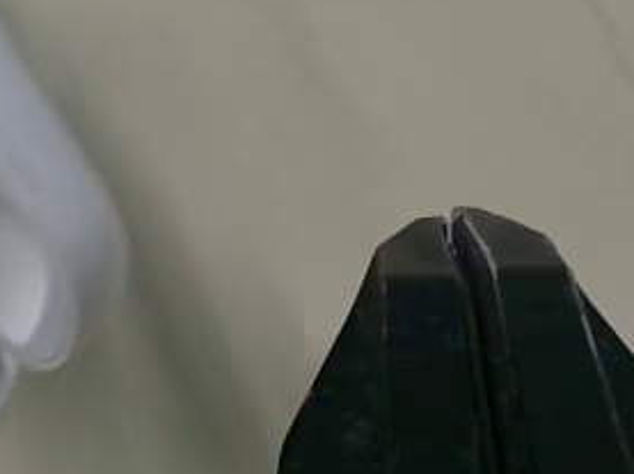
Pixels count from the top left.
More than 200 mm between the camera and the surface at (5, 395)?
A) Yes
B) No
B
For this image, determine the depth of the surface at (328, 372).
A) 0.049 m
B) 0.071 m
B
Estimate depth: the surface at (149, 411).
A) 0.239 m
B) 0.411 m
A
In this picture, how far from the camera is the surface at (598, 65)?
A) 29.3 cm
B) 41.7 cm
A
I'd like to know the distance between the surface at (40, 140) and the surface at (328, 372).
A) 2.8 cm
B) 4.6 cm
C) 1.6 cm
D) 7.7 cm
B
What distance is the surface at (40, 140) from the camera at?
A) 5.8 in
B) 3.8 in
B
